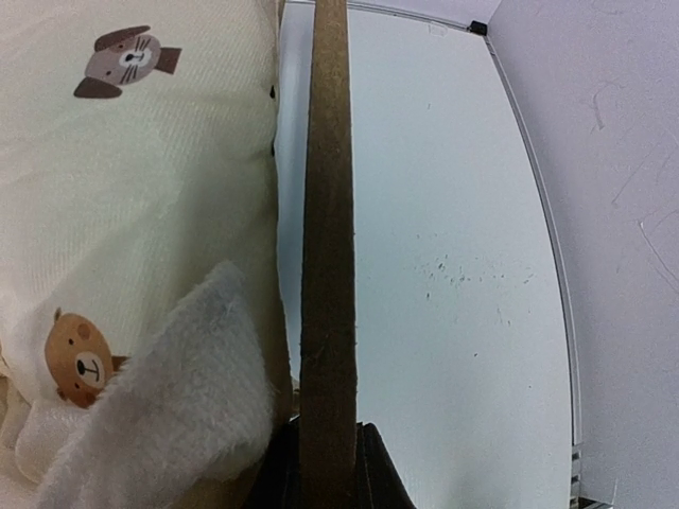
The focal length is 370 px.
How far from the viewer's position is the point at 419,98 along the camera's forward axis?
42.0 centimetres

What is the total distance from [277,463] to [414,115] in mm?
413

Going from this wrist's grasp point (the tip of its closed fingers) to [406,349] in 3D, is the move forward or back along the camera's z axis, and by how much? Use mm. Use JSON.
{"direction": "forward", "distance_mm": 220}

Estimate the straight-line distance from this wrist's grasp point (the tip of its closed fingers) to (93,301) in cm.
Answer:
11.6

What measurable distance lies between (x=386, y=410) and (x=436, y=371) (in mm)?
58

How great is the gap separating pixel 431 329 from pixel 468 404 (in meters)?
0.081

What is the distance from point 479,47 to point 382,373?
51.3 cm

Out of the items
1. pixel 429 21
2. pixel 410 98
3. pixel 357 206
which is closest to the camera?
pixel 357 206

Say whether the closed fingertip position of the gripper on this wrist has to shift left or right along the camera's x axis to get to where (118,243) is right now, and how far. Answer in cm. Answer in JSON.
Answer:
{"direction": "left", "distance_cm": 9.5}

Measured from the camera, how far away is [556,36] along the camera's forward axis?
0.371 metres

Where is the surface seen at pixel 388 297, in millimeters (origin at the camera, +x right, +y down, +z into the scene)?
(51, 38, 327)

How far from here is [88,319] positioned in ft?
0.434

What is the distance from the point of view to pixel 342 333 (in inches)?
2.92

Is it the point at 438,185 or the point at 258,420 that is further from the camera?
the point at 438,185

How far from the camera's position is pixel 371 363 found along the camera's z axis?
1.000ft

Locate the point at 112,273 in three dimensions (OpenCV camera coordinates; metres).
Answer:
(-0.096, 0.008, 0.140)

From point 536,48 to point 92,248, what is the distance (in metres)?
0.572

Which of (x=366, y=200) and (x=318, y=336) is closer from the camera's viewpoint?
(x=318, y=336)

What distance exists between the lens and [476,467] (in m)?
0.285

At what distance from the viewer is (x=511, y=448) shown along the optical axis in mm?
295

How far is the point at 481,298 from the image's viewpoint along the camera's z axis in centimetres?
34.2

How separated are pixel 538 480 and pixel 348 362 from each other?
36.7 centimetres

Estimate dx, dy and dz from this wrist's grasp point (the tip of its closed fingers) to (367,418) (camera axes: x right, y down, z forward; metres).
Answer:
(0.031, 0.087, 0.195)

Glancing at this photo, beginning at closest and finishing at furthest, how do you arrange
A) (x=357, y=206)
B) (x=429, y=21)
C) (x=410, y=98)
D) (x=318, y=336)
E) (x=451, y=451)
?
(x=318, y=336) → (x=451, y=451) → (x=357, y=206) → (x=410, y=98) → (x=429, y=21)

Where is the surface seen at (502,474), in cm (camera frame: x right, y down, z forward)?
(16.6, 21.4, 28.5)

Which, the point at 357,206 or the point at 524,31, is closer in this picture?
the point at 357,206

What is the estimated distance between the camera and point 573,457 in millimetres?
315
